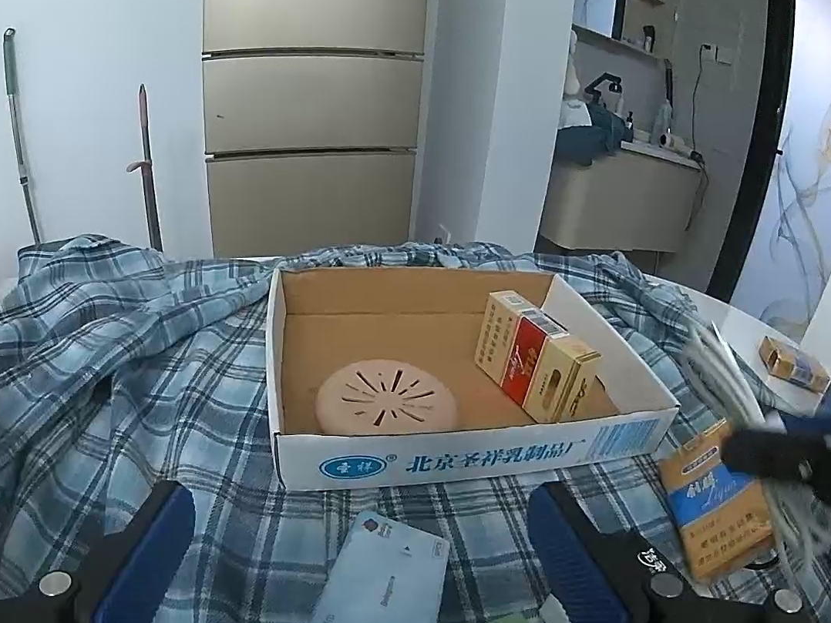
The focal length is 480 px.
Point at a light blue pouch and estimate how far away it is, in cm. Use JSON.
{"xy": [374, 615], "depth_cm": 15.2}
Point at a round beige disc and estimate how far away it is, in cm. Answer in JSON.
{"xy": [384, 394], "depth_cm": 27.7}
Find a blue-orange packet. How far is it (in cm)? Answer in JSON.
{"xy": [719, 516], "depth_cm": 18.4}
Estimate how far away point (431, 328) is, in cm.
36.7
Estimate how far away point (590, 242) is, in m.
1.503
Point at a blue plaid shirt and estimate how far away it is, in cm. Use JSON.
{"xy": [53, 423], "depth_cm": 23.3}
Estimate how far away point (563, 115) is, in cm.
125.6
